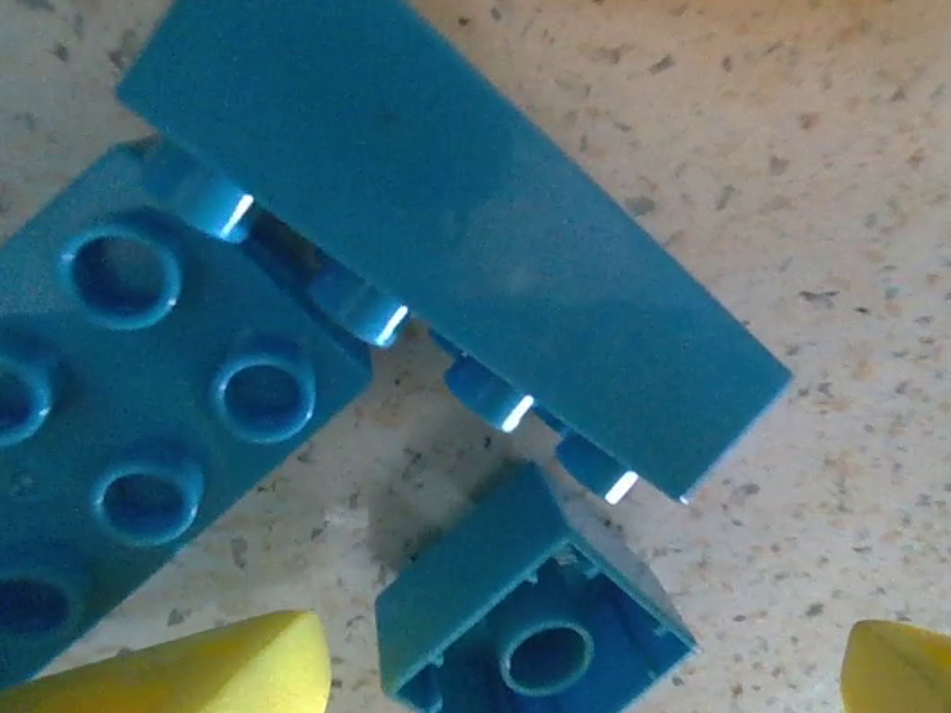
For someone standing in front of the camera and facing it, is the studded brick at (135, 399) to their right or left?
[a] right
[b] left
a

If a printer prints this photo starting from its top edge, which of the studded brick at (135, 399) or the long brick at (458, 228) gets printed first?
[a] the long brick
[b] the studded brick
a

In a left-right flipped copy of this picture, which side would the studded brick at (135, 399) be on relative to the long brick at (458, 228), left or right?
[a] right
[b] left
a

